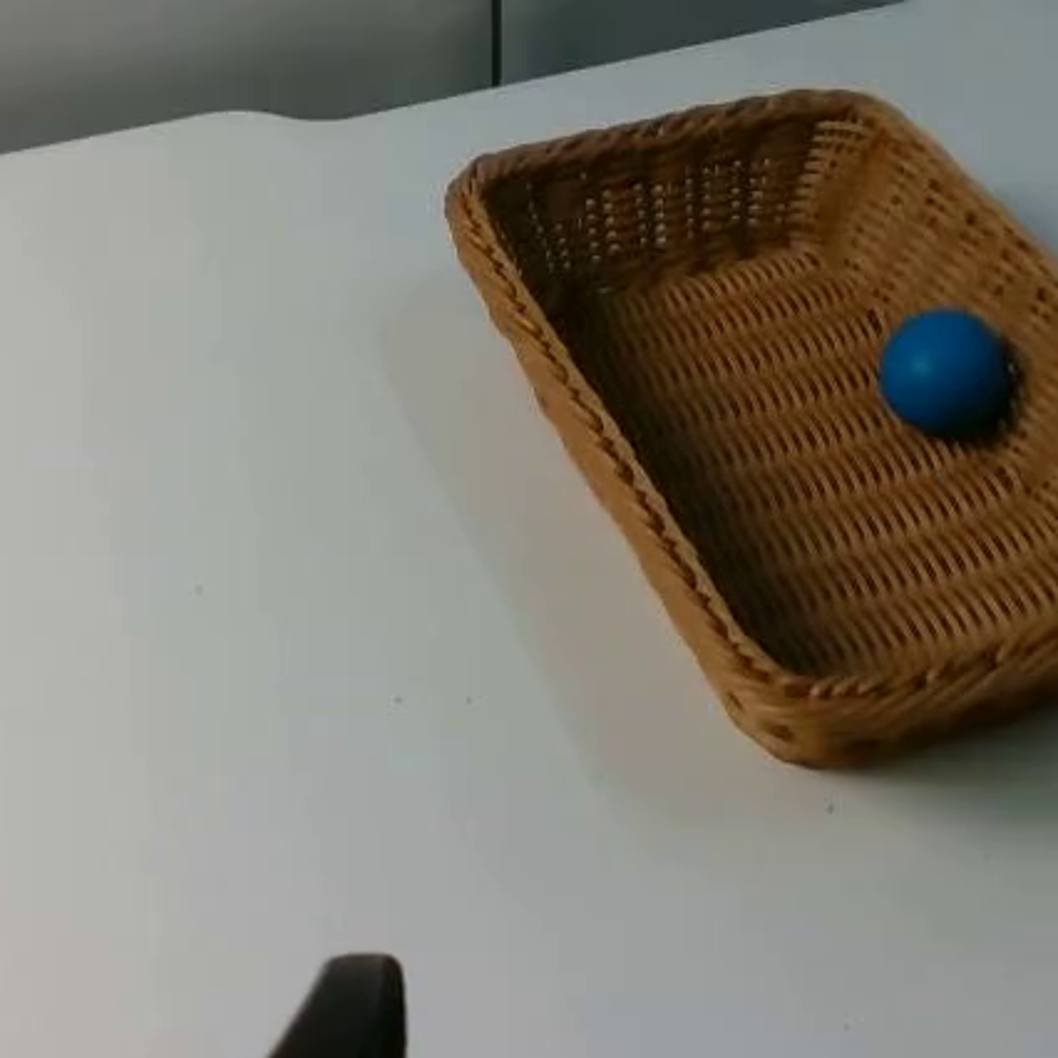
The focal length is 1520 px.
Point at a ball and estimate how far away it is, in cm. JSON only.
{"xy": [944, 371], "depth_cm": 56.4}
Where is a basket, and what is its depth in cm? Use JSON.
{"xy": [584, 430], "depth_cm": 50.3}
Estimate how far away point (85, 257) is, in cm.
67.3
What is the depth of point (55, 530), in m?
0.554
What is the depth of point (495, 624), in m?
0.520
